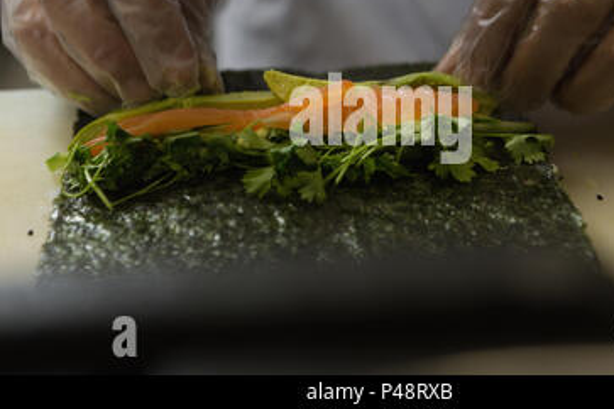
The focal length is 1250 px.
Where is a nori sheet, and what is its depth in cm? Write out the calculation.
Pixel: (313, 227)
Endpoints: (49, 232), (572, 207)
Apparent size = √((572 - 49)² + (232 - 207)²) = 524 px
Physical size ≈ 19.5 cm
Distance = focal length · physical size / apparent size = 1250 · 19.5 / 524 = 46.5 cm
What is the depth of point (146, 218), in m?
0.471
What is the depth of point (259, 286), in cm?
43.7
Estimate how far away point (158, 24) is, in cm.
49.1
